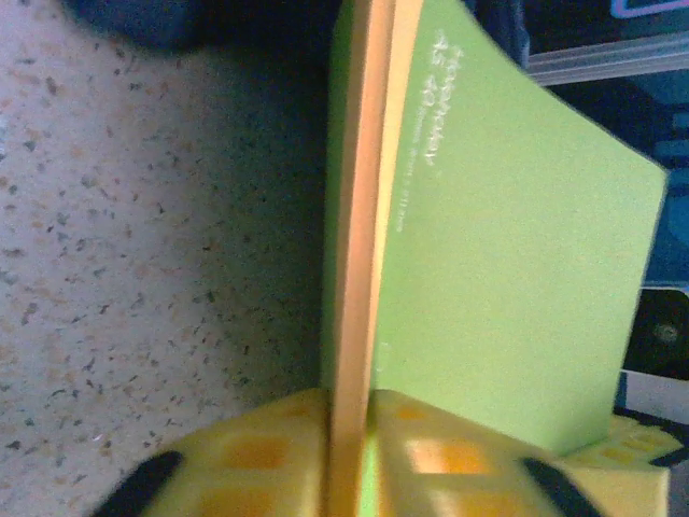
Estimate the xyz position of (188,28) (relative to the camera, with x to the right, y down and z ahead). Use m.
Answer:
(-0.046, -0.068, 0.123)

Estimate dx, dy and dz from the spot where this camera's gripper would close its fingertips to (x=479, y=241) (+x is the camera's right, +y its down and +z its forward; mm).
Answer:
(35, -39, 20)

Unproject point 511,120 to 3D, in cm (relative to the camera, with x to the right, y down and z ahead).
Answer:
(4.4, -3.6, 11.0)

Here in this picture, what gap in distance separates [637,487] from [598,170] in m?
0.103

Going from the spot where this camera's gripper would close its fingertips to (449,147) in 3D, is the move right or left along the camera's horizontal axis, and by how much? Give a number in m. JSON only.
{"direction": "right", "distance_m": 0.024}

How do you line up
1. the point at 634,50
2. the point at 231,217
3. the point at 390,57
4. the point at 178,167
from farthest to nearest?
the point at 634,50
the point at 231,217
the point at 178,167
the point at 390,57

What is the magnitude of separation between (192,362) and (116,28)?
0.319 feet

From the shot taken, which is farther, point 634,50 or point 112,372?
point 634,50

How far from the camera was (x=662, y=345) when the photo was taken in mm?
196

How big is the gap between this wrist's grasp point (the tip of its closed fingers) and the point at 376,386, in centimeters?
0.8

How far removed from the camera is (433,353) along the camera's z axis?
11.0cm

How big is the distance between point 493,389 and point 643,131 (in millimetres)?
694

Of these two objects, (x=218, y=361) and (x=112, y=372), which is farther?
(x=218, y=361)

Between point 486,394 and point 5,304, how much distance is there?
125 mm

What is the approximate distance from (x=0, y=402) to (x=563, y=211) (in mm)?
156

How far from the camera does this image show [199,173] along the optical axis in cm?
13.4

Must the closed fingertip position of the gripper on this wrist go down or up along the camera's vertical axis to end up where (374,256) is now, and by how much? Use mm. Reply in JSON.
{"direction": "up", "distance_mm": 34}

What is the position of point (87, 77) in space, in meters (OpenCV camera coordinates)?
(-0.063, -0.044, 0.102)

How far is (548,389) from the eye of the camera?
0.142 meters

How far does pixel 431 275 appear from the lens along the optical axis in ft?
0.349

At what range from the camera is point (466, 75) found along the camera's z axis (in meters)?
0.097

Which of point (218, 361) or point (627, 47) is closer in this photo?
point (218, 361)

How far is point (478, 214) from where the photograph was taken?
0.111 metres

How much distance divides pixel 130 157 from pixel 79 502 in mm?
90

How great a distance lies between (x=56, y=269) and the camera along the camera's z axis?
0.098 metres

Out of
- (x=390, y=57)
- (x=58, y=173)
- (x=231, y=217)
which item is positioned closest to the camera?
(x=390, y=57)

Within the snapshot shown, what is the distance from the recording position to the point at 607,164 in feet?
0.451
